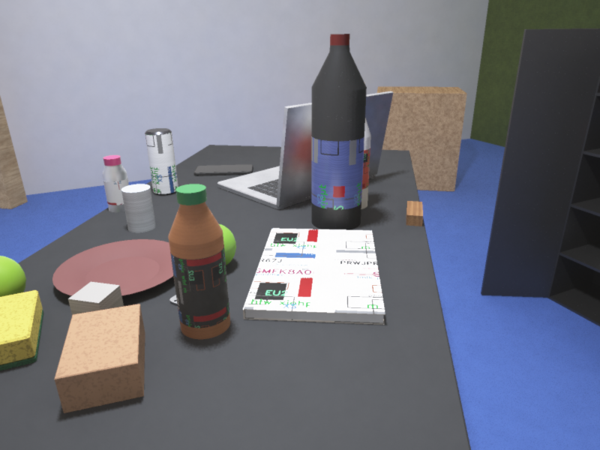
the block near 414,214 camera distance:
78.8 cm
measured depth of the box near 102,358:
41.0 cm
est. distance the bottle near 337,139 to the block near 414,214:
19.8 cm
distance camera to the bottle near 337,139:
71.0 cm
